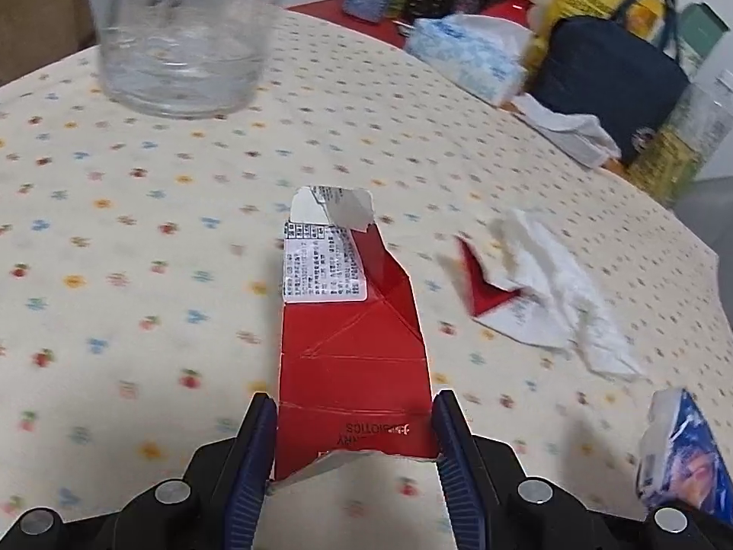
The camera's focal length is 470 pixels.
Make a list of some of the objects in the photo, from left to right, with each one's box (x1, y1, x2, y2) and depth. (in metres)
1. tissue pack: [405, 19, 526, 106]; 0.487 m
2. crumpled white tissue: [476, 209, 643, 379]; 0.258 m
3. crumpled white tissue: [511, 94, 621, 168]; 0.589 m

